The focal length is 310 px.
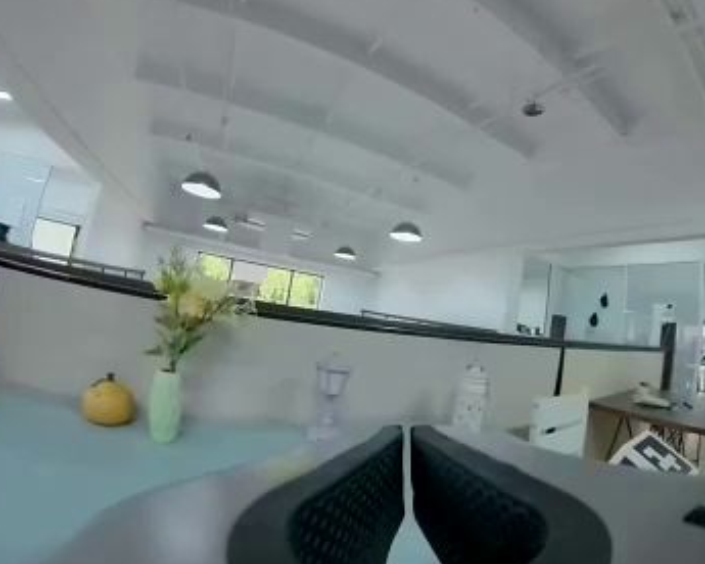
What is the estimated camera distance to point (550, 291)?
15.044 feet

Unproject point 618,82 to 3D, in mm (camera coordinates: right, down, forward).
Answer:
(2590, -2043, 2067)

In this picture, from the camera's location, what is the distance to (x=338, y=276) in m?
5.523

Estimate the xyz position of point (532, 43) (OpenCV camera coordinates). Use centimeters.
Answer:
(145.7, -205.5, 194.1)

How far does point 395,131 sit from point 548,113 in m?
2.104

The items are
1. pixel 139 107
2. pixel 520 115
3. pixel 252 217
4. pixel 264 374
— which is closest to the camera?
pixel 264 374

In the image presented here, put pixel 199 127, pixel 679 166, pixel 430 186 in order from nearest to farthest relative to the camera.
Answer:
pixel 679 166 < pixel 199 127 < pixel 430 186

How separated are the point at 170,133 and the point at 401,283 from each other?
15.354 ft

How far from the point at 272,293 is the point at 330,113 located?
9.752ft

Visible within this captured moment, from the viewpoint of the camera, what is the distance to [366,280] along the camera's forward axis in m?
5.656

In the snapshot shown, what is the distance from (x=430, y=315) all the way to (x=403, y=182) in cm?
241.6

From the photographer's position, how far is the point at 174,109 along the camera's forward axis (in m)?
3.934

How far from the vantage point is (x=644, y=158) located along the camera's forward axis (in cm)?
250.8

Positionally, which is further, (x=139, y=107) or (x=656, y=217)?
(x=139, y=107)

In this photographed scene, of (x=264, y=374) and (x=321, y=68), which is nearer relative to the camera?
(x=264, y=374)

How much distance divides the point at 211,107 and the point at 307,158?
174.6 centimetres

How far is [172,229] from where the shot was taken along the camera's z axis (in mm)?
5251

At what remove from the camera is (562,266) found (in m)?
4.674

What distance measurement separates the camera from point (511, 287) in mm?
4283

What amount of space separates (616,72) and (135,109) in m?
5.840

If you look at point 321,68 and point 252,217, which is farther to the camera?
point 252,217

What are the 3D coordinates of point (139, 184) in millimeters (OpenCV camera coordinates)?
(-3492, -1541, 4527)

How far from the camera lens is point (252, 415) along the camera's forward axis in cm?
65.0
